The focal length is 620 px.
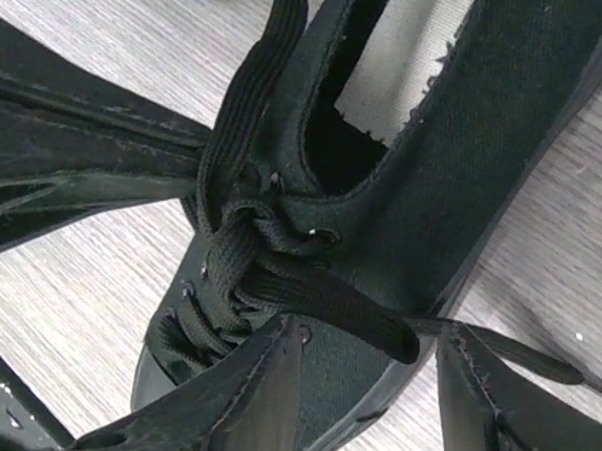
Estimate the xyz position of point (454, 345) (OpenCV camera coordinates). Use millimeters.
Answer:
(30, 23, 115)

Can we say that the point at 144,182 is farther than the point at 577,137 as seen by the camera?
No

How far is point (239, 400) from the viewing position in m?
0.090

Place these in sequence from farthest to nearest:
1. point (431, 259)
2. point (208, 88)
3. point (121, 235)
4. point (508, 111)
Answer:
1. point (121, 235)
2. point (208, 88)
3. point (431, 259)
4. point (508, 111)

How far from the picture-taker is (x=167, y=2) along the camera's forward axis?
0.253m

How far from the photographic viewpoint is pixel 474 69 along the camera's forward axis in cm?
13.2

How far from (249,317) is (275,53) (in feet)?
0.249

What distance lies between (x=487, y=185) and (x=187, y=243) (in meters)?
0.153

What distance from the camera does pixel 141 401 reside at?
23.9 cm

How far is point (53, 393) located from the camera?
1.159 feet

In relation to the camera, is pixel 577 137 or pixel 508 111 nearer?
pixel 508 111

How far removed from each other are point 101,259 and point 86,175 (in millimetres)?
184

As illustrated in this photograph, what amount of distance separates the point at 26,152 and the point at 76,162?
1.0 centimetres

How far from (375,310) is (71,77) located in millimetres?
83

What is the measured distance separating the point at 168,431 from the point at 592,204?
0.142m

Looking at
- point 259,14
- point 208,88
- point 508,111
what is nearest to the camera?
point 508,111

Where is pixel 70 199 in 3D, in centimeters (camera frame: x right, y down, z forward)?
(-5.2, -0.6, 14.9)

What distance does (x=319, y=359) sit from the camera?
195mm

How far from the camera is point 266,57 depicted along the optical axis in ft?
0.560

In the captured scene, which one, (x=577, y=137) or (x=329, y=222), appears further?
(x=577, y=137)

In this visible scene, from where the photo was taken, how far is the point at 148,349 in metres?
0.228

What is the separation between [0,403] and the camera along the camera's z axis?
38.6 centimetres

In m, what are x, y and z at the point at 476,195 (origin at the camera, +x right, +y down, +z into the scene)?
(0.045, -0.008, 0.154)
